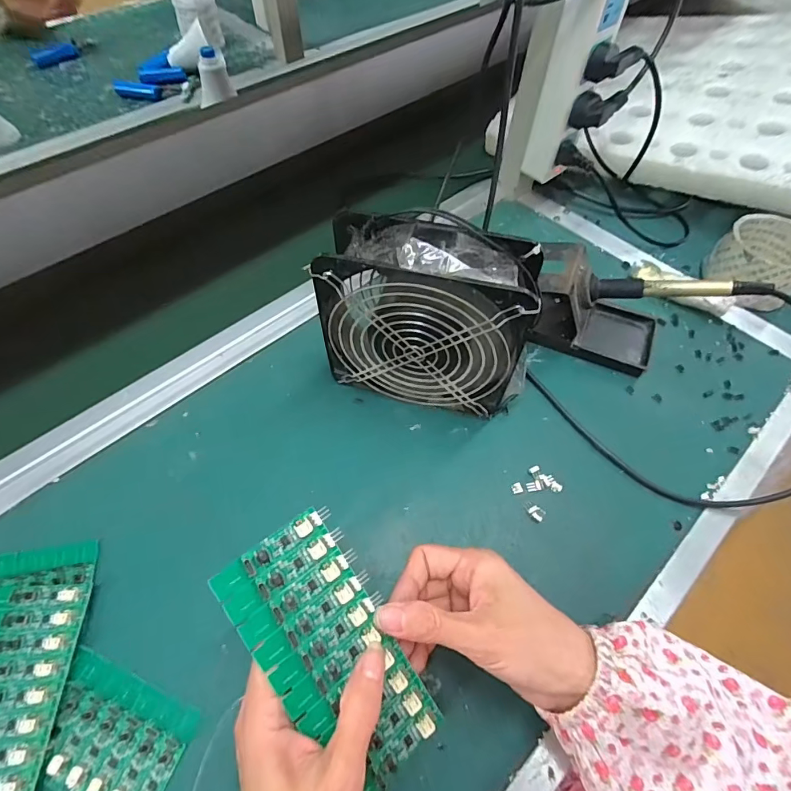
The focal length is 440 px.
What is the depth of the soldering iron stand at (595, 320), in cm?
40.7
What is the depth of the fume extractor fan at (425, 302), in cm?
34.3
